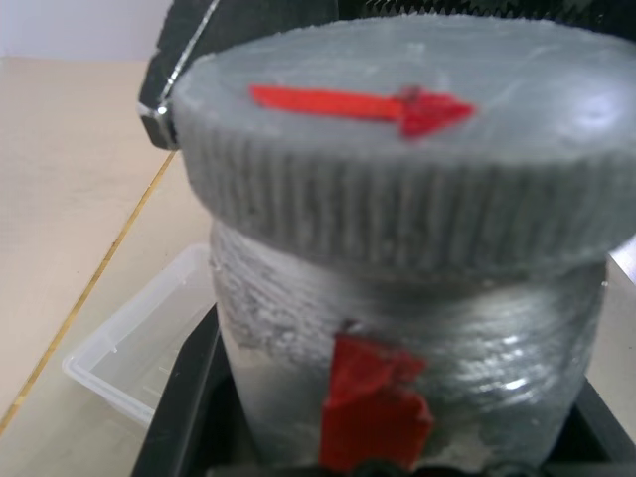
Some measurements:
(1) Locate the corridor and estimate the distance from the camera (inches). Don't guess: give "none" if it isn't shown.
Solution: none
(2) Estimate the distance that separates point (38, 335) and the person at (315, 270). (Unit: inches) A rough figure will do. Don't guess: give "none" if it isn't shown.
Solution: none
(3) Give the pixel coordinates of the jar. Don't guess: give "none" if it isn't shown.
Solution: (398, 329)
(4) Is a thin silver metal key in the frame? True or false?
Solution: False.
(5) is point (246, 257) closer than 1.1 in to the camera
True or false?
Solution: False.
